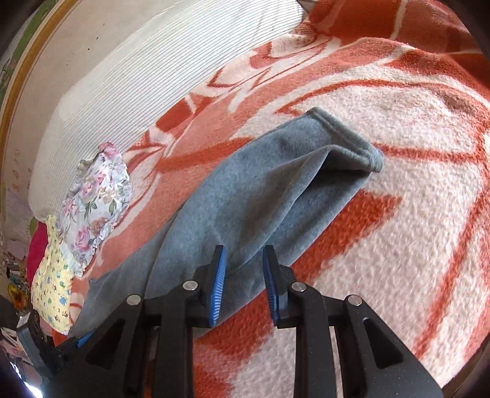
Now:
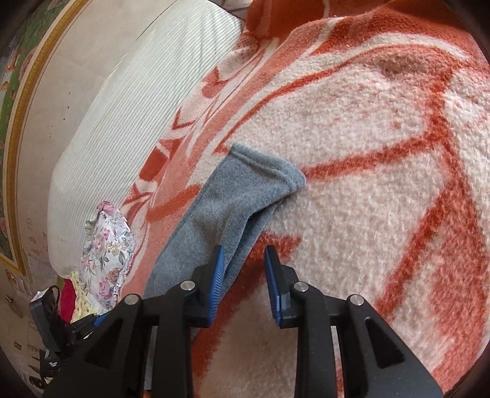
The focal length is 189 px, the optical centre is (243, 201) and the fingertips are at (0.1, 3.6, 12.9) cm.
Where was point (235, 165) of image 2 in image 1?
[315, 125]
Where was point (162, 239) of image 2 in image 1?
[185, 189]
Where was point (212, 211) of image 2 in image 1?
[281, 159]
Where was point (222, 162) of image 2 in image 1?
[297, 119]
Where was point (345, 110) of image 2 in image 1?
[420, 117]
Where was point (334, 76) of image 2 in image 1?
[407, 89]
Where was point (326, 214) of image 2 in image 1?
[419, 182]
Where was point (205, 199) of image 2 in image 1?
[271, 147]
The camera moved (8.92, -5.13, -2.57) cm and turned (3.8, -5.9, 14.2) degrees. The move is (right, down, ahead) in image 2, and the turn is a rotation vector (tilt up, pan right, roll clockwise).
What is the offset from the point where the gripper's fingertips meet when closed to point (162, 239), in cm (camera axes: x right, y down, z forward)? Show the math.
Match in image 1: (185, 189)
Lens distortion: too large to triangulate
Depth by eye ≈ 33.2 cm
Right of the camera ≈ -15.3 cm
Down from the camera ≈ 7.1 cm
Offset = (right, down, depth) − fingertips = (-15.3, 7.1, 33.2) − (0.1, 3.6, 12.9) = (-15.4, 3.5, 20.3) cm
Between the fingers? no
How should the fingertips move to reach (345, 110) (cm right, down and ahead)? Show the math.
Match in image 1: (420, 117)
Lens distortion: too large to triangulate
Depth by eye ≈ 13.1 cm
Right of the camera ≈ 8.8 cm
Down from the camera ≈ -7.9 cm
Offset = (right, down, depth) − fingertips = (8.8, -7.9, 13.1) − (0.1, 3.6, 12.9) = (8.7, -11.5, 0.2) cm
Between the fingers? no
